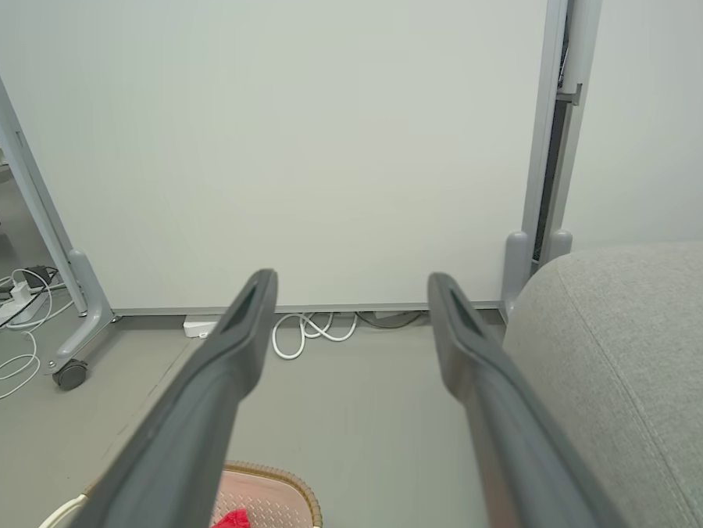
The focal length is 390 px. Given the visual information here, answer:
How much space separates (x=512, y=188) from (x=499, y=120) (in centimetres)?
12.6

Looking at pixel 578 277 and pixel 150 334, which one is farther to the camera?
pixel 150 334

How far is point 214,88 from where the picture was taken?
654mm

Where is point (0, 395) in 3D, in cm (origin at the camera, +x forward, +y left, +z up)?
(81.8, 77.8, -29.1)

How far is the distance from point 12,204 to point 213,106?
229.1 cm

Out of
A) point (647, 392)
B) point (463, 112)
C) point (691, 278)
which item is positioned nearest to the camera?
point (647, 392)

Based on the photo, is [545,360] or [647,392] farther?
[545,360]

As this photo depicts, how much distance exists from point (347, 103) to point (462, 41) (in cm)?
20.3

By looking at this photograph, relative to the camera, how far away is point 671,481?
0.22m

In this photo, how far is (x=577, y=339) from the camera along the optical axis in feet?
1.14

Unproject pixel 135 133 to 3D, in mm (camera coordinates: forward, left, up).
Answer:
(707, 405, 244)

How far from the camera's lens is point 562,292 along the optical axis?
1.329ft

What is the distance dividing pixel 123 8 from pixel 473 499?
0.93 meters

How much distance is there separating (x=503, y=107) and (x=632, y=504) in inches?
22.56

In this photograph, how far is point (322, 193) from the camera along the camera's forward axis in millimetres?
730

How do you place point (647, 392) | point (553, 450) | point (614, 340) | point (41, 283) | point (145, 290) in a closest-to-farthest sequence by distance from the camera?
point (553, 450)
point (647, 392)
point (614, 340)
point (145, 290)
point (41, 283)

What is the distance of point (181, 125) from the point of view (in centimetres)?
69.2

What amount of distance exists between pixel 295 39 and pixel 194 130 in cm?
24.6

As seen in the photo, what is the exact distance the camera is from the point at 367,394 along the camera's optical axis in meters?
0.73

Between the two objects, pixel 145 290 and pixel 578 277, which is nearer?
pixel 578 277

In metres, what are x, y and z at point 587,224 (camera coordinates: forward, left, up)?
(0.708, -0.442, 0.075)

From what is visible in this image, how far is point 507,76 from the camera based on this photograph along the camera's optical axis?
59.9 cm

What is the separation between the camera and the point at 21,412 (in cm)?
76.7
